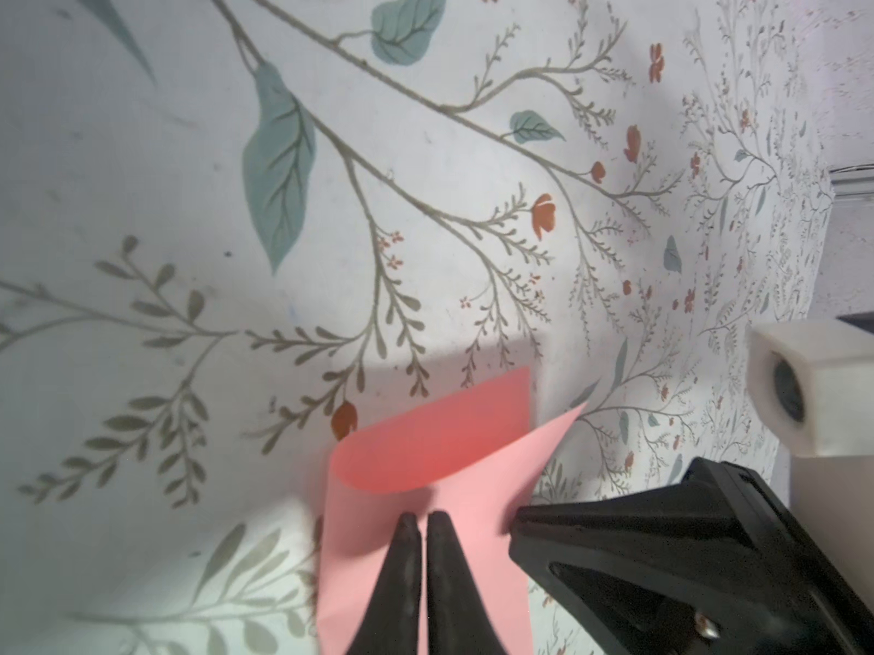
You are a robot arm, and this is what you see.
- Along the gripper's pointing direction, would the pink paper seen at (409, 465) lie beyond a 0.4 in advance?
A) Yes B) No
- A
